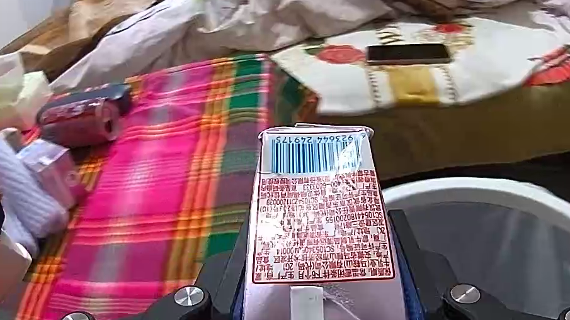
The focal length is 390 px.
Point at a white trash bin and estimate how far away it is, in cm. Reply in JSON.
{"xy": [509, 238], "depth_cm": 26.1}
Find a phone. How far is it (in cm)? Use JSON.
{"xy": [380, 54], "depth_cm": 71.9}
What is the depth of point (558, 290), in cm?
23.8
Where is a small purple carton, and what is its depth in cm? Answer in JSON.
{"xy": [324, 312], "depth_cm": 7.5}
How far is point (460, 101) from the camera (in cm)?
60.4
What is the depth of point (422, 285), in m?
0.078
